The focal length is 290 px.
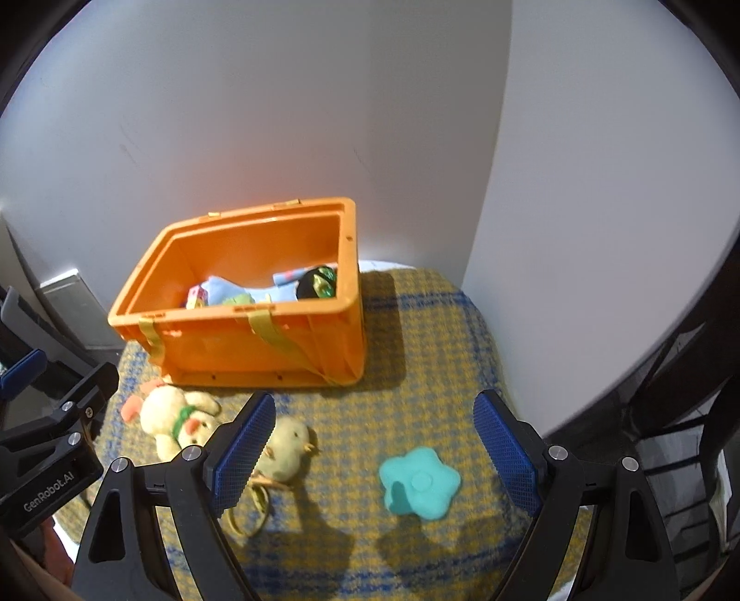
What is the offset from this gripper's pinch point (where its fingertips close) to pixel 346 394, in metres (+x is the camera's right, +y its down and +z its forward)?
(-0.029, 0.061, 0.205)

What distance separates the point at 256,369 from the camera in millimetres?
321

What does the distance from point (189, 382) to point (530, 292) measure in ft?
1.544

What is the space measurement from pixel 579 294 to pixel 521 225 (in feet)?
0.441

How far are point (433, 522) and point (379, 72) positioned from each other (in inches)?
21.07

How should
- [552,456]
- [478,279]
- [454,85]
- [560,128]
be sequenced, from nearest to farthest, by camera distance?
[552,456] → [560,128] → [454,85] → [478,279]

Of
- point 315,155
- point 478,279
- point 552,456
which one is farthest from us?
point 478,279

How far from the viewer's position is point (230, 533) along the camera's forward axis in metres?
0.213

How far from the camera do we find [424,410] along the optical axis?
1.056 feet

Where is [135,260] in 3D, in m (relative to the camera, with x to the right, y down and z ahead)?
(-0.525, -0.123, 0.463)

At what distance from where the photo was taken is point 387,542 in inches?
8.66

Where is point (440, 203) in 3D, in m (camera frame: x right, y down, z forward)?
(0.116, -0.182, 0.429)

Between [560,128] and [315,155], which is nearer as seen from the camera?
[560,128]

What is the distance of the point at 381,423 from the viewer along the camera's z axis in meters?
0.311

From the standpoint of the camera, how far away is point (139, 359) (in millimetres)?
362

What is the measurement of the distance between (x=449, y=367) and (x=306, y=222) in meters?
0.279

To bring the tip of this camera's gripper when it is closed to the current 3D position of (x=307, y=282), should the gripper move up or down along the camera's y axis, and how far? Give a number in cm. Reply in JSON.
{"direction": "up", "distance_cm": 8.1}

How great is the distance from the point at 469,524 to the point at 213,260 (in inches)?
20.19

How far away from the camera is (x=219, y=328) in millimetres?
247

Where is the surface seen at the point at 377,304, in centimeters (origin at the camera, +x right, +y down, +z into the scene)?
(1.2, -1.6, 42.8)

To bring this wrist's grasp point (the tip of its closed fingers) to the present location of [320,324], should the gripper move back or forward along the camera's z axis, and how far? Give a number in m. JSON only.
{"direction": "forward", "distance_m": 0.115}

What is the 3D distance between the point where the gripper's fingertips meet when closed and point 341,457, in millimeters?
201

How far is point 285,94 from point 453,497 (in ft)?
1.754

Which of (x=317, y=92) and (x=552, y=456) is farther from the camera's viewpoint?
(x=317, y=92)

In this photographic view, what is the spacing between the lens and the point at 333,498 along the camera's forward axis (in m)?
0.255

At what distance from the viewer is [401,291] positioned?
0.449 m

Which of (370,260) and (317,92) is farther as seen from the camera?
(370,260)
